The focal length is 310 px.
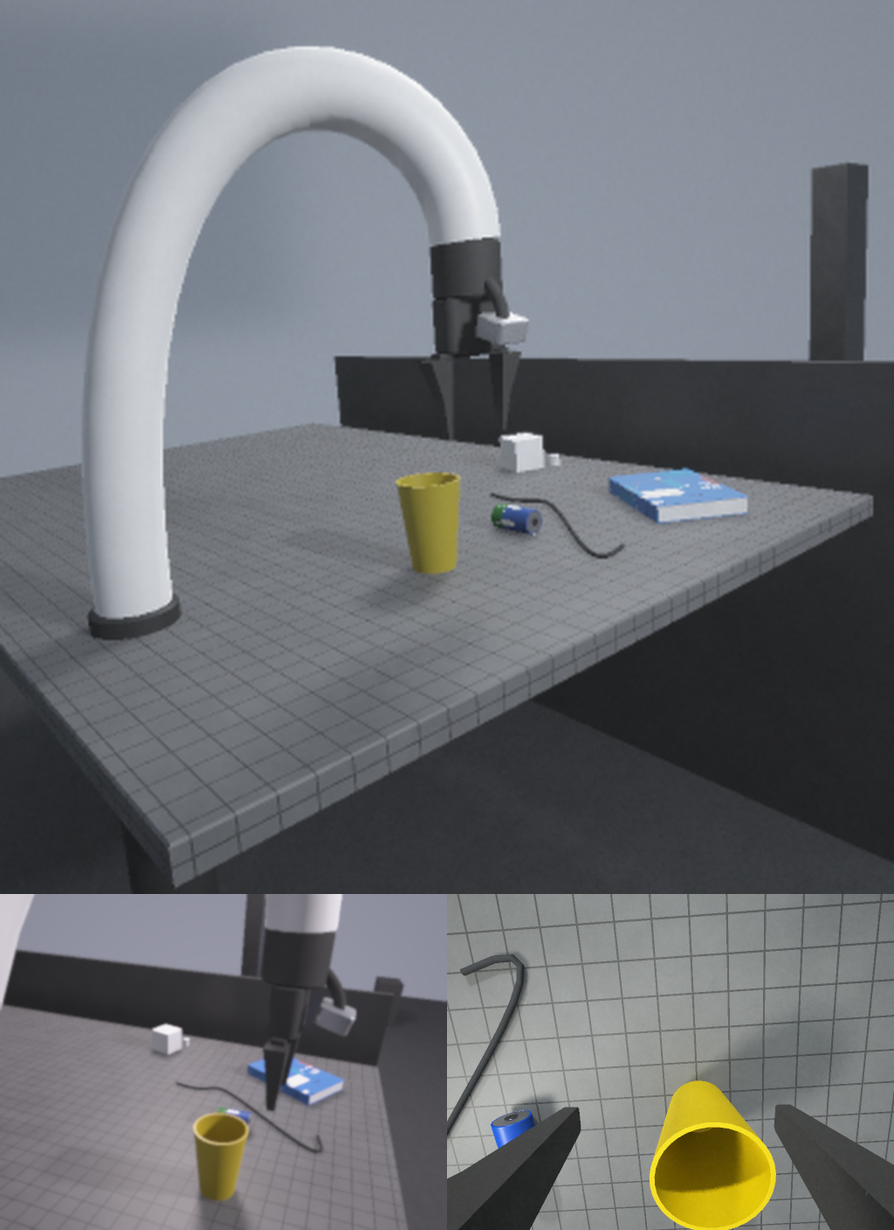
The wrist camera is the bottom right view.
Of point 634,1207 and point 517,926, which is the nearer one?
point 517,926

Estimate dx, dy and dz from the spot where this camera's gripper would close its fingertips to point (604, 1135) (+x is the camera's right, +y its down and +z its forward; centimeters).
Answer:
(-6.5, 5.0, 18.0)

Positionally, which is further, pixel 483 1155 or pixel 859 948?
pixel 483 1155

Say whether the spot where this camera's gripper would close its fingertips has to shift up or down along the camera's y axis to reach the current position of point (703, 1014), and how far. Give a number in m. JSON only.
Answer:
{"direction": "up", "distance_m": 0.060}

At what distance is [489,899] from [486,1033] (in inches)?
4.20

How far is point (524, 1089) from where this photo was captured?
0.279 metres

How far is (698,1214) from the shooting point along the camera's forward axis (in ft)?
0.651

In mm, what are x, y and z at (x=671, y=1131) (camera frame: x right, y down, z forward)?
(1, 41, 182)

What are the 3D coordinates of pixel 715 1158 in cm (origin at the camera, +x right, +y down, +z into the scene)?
(3.6, 7.8, 24.7)

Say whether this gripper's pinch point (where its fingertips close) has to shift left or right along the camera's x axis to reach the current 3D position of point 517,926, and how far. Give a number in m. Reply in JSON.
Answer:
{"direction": "left", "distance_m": 0.123}

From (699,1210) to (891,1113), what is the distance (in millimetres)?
208

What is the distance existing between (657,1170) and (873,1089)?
21.4 centimetres

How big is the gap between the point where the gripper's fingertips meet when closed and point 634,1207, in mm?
240

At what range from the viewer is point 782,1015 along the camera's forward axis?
260 mm

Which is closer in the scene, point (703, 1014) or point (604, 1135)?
point (703, 1014)

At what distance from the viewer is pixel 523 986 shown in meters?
0.256

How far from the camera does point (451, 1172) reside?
0.992 ft

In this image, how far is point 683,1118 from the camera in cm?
19.0

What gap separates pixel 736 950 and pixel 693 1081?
0.115 meters

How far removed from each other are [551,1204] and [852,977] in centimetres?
35.0

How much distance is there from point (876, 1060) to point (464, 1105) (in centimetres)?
37.3

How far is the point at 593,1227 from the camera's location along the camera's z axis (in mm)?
319

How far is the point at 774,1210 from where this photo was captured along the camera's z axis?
1.024ft

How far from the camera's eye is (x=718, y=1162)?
0.795ft

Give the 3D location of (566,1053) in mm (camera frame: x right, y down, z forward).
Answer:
(-91, -7, 270)
